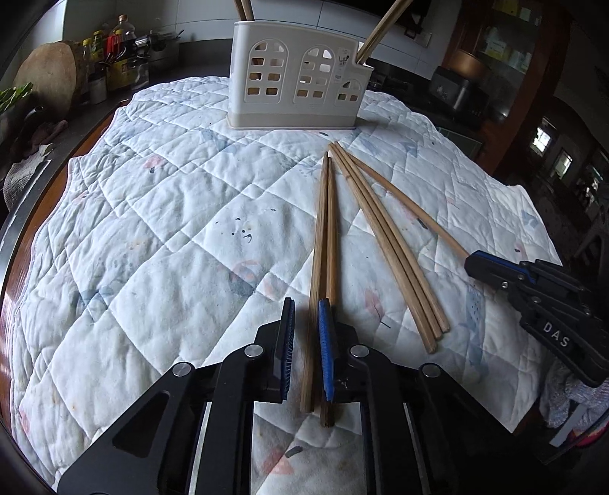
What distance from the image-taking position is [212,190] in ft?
0.598

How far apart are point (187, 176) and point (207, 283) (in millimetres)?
116

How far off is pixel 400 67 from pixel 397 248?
137.4 centimetres

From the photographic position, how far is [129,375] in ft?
0.280

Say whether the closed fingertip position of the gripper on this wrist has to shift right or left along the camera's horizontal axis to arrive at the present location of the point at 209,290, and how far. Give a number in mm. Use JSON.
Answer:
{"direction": "left", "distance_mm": 58}

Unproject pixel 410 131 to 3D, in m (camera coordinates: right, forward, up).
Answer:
(0.208, 0.400, 0.232)

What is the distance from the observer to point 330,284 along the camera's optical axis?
144 mm

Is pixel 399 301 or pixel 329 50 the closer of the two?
pixel 399 301

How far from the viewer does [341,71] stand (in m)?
0.237

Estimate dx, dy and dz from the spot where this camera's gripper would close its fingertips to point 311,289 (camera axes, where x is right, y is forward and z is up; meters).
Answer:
(0.003, 0.012, 0.008)

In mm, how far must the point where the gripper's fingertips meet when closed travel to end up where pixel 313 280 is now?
21

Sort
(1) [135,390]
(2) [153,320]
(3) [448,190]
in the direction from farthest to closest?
(3) [448,190] → (2) [153,320] → (1) [135,390]

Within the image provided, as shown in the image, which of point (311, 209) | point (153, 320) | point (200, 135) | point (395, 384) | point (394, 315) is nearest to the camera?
point (395, 384)

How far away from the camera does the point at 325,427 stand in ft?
0.305

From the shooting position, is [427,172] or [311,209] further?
[427,172]

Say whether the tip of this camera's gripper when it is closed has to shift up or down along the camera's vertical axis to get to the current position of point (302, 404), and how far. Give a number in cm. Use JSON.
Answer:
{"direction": "down", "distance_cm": 4.5}

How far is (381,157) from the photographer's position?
0.923 ft

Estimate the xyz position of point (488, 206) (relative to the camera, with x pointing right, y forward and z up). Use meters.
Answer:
(0.283, 0.281, 0.061)

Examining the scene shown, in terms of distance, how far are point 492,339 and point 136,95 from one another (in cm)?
72.9

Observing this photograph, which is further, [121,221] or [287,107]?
[287,107]

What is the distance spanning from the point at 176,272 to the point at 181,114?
0.289 meters

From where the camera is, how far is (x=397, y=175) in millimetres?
259

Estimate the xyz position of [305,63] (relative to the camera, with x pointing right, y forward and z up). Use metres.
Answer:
(-0.001, 0.214, 0.214)

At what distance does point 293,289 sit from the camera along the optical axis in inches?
5.60

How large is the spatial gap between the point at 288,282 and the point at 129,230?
0.129 metres

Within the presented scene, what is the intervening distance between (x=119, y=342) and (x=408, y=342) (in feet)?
0.579

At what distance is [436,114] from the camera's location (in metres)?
0.772
